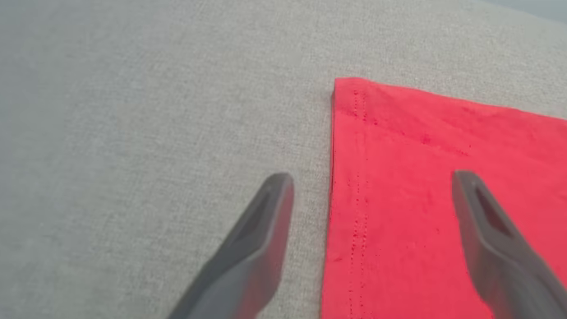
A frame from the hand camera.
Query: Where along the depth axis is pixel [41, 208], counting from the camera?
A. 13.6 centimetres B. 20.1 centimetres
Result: B. 20.1 centimetres
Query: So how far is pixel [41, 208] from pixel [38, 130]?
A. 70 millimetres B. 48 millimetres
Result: B. 48 millimetres
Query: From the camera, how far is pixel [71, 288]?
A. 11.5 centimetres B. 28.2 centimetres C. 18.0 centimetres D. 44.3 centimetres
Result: C. 18.0 centimetres
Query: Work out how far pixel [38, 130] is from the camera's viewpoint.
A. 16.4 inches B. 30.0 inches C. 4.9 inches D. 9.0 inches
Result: D. 9.0 inches
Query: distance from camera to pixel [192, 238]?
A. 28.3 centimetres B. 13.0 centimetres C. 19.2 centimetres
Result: C. 19.2 centimetres
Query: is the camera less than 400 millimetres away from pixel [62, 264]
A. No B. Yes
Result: B. Yes
